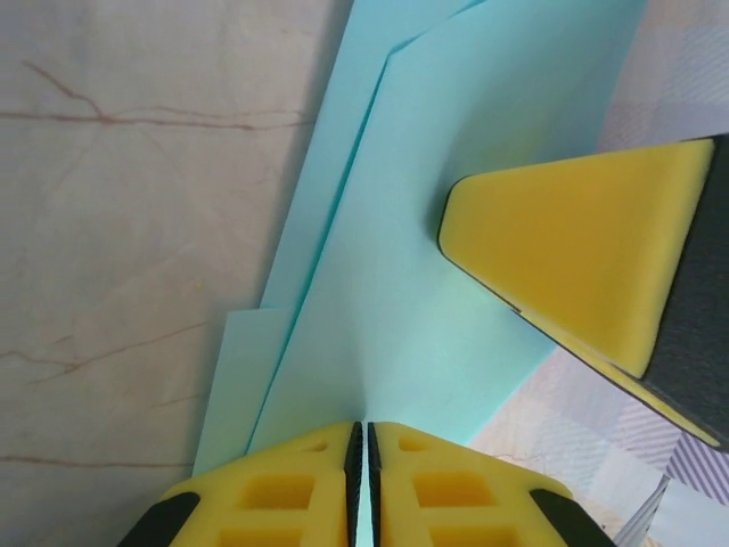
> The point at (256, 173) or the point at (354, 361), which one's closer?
The point at (256, 173)
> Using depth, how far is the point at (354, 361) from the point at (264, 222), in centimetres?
About 3.6 cm
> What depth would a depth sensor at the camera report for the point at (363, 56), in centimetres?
About 6.6 cm
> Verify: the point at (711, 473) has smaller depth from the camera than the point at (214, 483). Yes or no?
No
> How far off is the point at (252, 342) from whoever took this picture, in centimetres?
About 6.9 cm
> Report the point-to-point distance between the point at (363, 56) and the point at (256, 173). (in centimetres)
About 2.4 cm
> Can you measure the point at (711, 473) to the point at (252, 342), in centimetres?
About 65.7 cm
